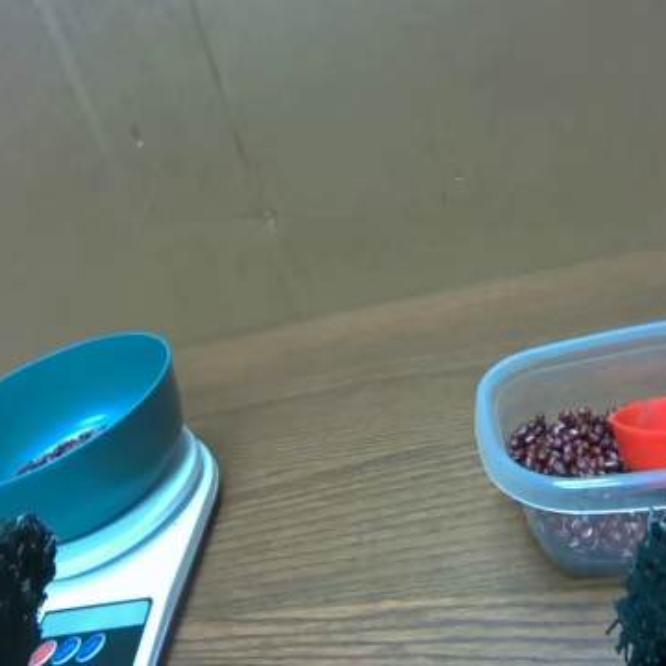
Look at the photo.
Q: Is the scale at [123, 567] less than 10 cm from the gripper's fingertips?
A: no
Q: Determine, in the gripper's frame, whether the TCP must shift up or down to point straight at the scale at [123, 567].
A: down
